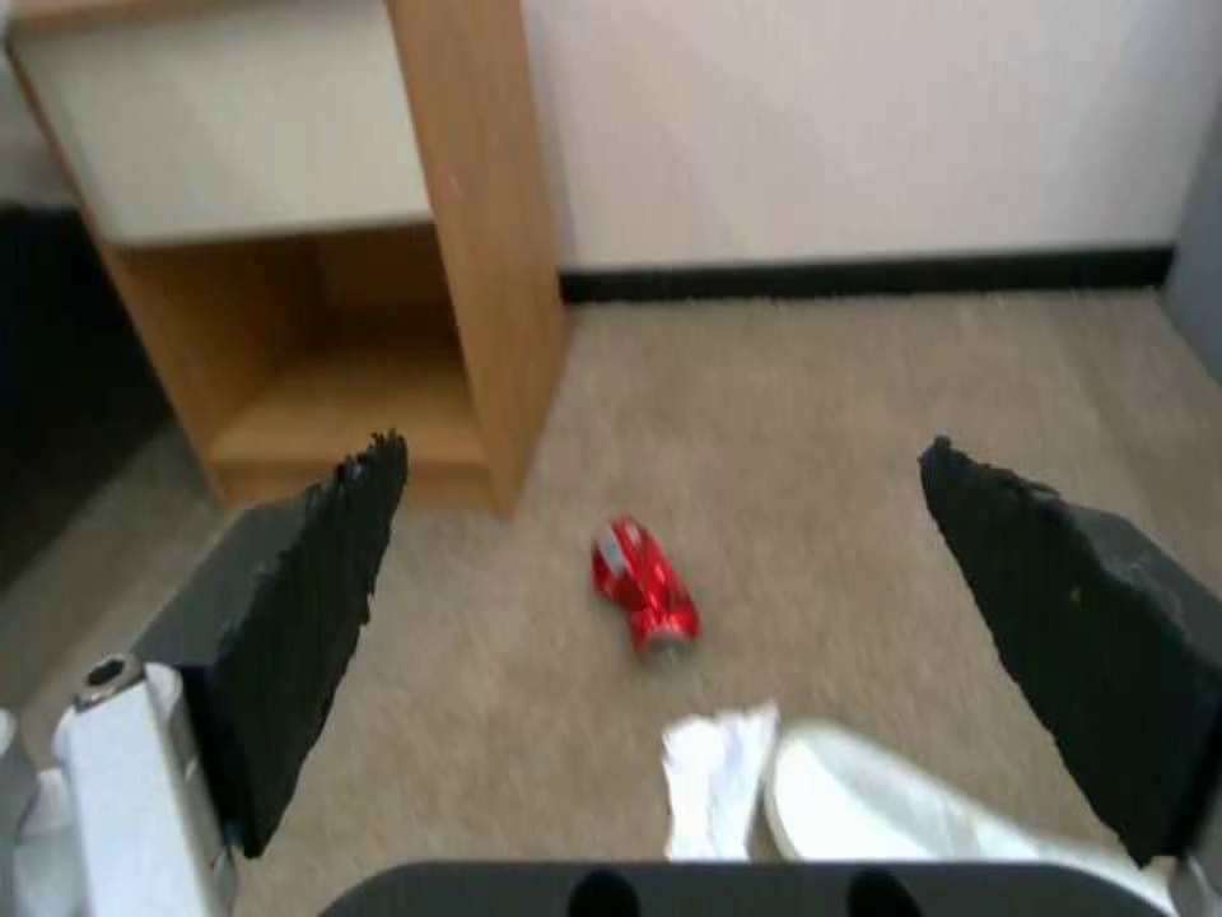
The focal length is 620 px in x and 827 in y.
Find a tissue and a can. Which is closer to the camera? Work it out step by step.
Tissue: pixel (714, 777), depth: about 48.8 cm
Can: pixel (644, 594), depth: about 57.6 cm
Compare the depths: 48.8 < 57.6
Closer to the camera: tissue
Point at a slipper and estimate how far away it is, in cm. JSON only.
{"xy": [878, 803], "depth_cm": 43.6}
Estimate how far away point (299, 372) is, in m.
0.851
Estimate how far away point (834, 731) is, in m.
0.482
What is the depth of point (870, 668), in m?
0.550
